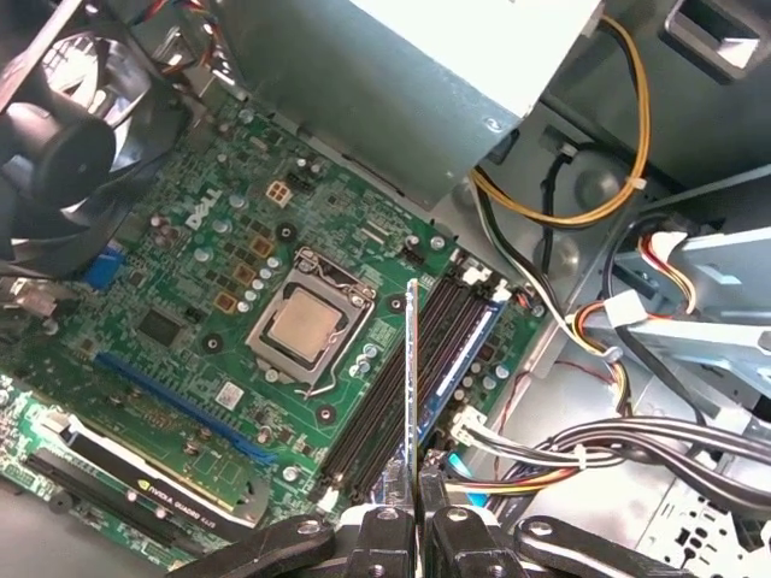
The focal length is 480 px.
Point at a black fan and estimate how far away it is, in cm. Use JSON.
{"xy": [92, 117], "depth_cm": 16.4}
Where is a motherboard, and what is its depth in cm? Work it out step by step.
Position in the image: (215, 373)
Edge pixels: (122, 543), (358, 175)
Size in the image = sqrt((358 - 122)^2 + (543 - 175)^2) = 437 px
Physical size: about 24.5 cm
Depth = focal length * physical size / size in the image = 480 * 24.5 / 437 = 26.9 cm
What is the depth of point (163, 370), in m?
0.266
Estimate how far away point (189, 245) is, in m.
0.269
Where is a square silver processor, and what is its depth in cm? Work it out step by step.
Position in the image: (306, 328)
Edge pixels: (277, 368), (342, 269)
Size in the image = sqrt((342 - 277)^2 + (368 - 269)^2) = 118 px
Physical size: about 6.6 cm
Depth = focal length * physical size / size in the image = 480 * 6.6 / 118 = 26.8 cm
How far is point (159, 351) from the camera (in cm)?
26.6
